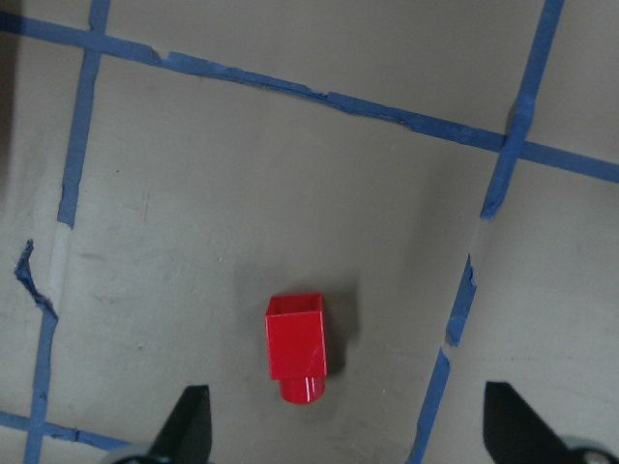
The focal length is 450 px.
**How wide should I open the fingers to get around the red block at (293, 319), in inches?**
1.2

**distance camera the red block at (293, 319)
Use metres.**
0.237

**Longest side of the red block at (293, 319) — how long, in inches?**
2.4

